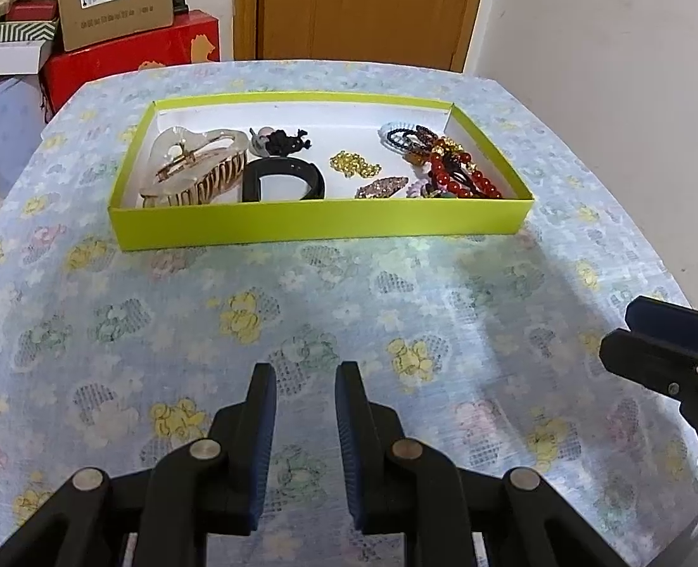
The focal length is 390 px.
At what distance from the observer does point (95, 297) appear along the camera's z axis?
0.607 ft

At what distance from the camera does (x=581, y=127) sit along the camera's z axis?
1108 mm

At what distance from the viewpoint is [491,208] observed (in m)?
0.245

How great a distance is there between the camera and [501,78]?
4.285 feet

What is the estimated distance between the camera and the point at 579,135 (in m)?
1.125

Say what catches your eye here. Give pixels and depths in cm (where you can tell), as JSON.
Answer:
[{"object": "small black clip", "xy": [281, 140], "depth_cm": 27.8}, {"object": "red carton", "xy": [132, 57], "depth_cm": 61.9}, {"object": "sparkly barrette", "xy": [382, 188], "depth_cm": 27.5}, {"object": "lime-green tray", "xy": [316, 223], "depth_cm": 22.5}, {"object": "black bangle", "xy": [284, 180]}]

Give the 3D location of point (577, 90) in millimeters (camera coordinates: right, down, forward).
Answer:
(808, -645, 1053)

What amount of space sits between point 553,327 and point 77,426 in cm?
26.9

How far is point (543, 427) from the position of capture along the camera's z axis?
0.178 metres

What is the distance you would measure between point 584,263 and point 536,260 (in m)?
0.053

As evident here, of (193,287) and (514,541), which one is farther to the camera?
(193,287)

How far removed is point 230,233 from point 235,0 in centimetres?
91.6

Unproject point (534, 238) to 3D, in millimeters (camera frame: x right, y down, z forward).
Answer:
(143, -33, 273)

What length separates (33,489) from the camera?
113 millimetres

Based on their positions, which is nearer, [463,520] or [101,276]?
[463,520]

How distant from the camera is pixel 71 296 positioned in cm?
18.2

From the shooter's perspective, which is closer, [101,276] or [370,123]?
[101,276]

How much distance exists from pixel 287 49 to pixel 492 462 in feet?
3.611
